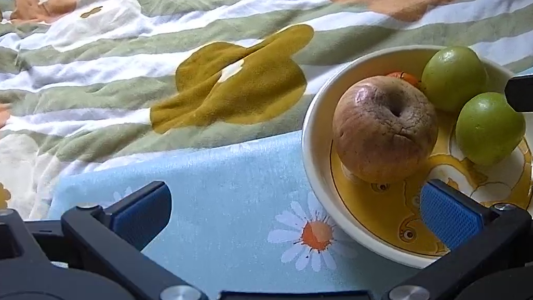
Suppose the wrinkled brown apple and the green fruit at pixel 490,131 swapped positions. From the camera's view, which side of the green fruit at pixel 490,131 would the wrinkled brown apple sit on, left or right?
right
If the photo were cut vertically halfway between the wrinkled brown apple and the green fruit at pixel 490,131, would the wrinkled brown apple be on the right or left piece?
left
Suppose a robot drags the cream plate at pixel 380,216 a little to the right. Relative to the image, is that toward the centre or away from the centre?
away from the centre
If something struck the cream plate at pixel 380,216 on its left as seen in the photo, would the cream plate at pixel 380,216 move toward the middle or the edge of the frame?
the edge
